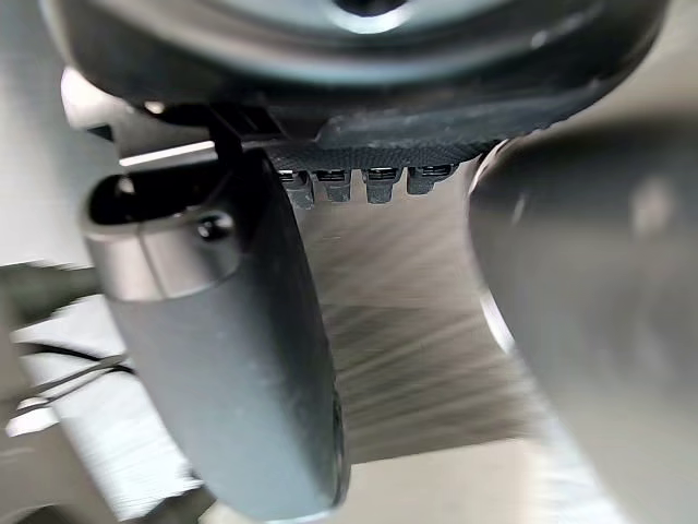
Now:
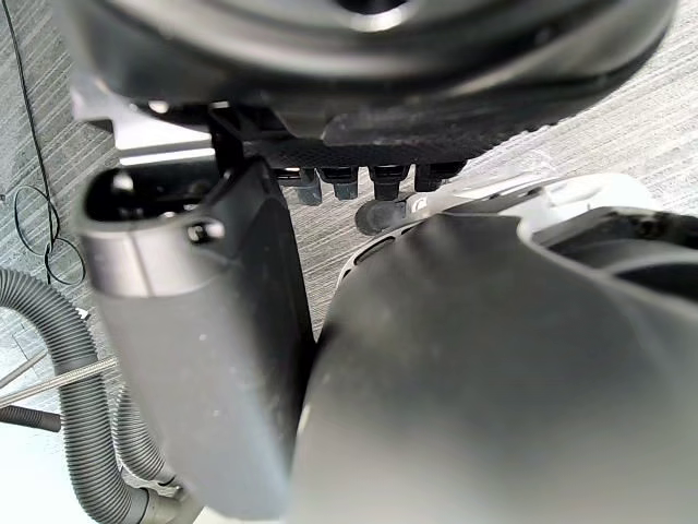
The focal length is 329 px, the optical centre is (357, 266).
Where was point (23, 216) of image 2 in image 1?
hidden
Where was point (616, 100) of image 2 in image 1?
hidden
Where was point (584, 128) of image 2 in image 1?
hidden
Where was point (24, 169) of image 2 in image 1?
hidden
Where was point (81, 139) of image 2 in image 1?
hidden
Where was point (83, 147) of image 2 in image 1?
hidden
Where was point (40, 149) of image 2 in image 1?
hidden
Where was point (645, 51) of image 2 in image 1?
on the gripper
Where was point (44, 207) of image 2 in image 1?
hidden
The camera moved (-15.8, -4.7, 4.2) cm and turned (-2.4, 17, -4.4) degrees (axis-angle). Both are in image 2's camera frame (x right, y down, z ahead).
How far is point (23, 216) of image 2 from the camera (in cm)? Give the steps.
Match in image 1: hidden, so can't triangulate
Depth ≈ 80.0 cm
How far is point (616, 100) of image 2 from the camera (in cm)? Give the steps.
Match in image 1: hidden, so can't triangulate
Depth ≈ 53.2 cm
